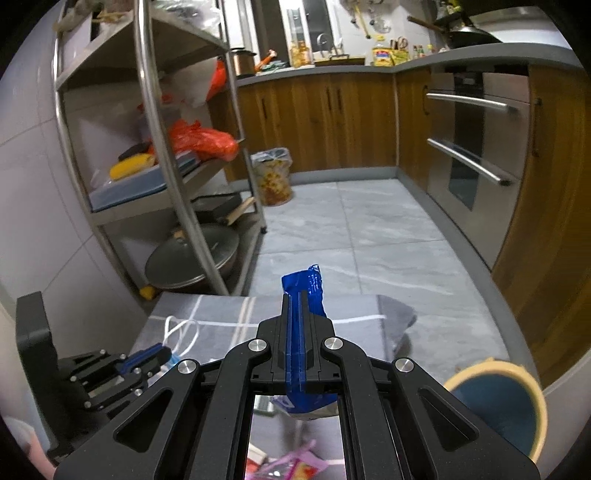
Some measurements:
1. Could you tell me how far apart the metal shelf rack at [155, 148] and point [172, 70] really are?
707 mm
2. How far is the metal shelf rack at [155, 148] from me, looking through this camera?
341 mm
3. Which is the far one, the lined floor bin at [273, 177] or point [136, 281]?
the lined floor bin at [273, 177]
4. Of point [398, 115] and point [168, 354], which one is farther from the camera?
point [398, 115]
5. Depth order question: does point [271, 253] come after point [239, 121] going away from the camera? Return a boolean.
true
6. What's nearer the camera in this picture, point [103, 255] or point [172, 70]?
point [103, 255]
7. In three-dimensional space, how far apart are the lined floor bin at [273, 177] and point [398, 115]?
895 mm
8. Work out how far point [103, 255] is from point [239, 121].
702 mm
